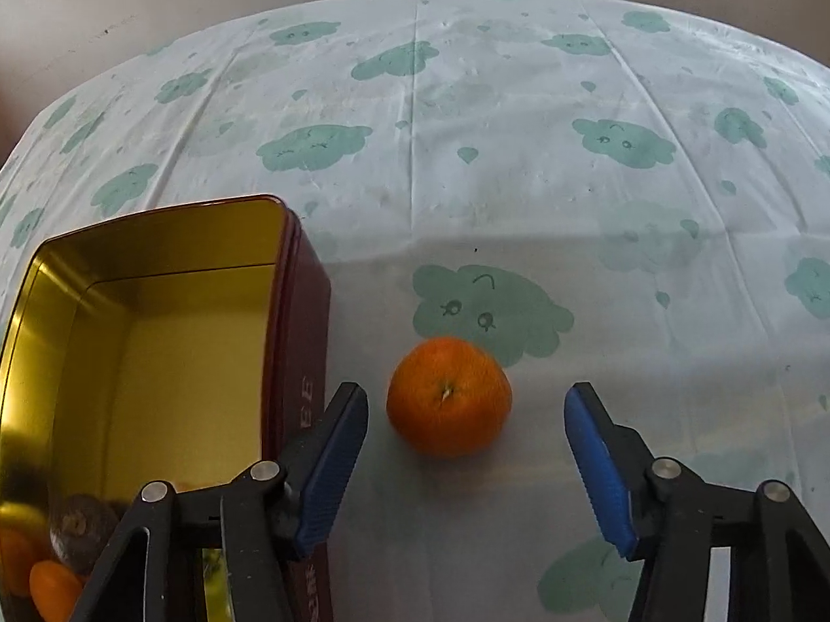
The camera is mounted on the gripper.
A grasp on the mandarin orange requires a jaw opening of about 3.9 cm.
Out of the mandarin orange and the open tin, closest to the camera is the mandarin orange.
